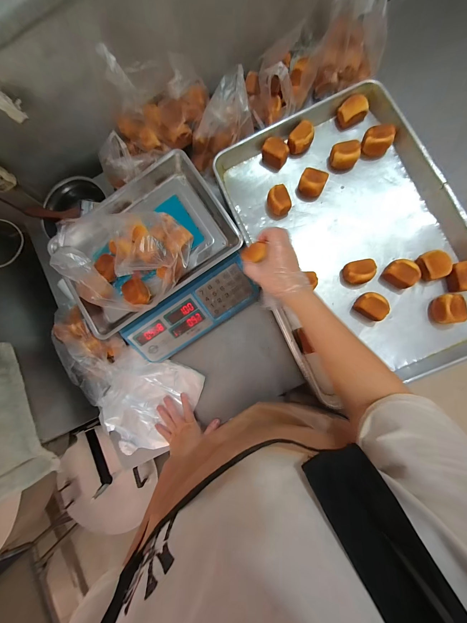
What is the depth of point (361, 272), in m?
0.488
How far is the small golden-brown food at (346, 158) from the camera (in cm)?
53.5
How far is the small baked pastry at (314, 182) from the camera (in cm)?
54.3
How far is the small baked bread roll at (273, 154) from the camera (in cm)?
55.0
